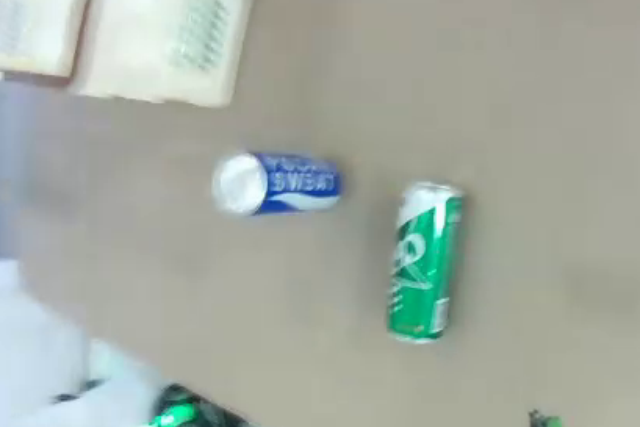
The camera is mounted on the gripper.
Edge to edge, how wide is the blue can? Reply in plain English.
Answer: 1.9 in
